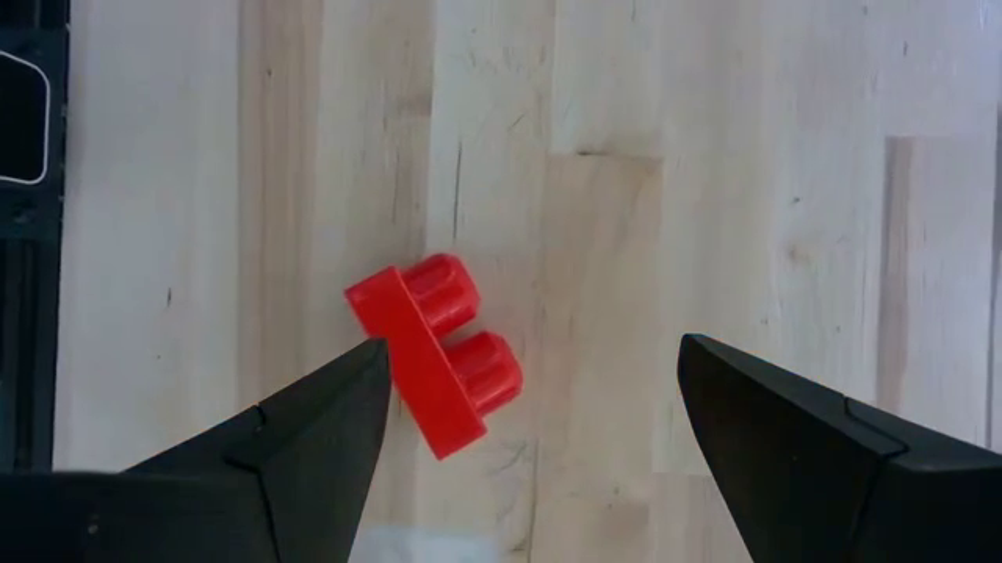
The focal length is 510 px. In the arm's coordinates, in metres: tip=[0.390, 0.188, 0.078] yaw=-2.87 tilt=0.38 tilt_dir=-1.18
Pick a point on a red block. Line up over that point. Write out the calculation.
Red block: at (457, 380)
Where the gripper would land: (535, 331)
Error right in the picture: about -0.026 m
Error up in the picture: about -0.014 m
Picture right, in the arm's axes = (cos(yaw), sin(yaw)) = (cos(-2.87), sin(-2.87)) = (-0.963, -0.268)
Picture up, in the arm's axes = (-sin(yaw), cos(yaw)) = (0.268, -0.963)
Move = error right * picture right + error up * picture up = -0.026 * (-0.963, -0.268) + (-0.014) * (0.268, -0.963) = (0.021, 0.020) m
New position = tip + move = (0.390, 0.188) + (0.021, 0.020) = (0.411, 0.208) m
Length of the move = sqrt(0.021^2 + 0.020^2) = 0.029 m
Already lined up (within 0.02 m)? 0.029 >= 0.02, so no
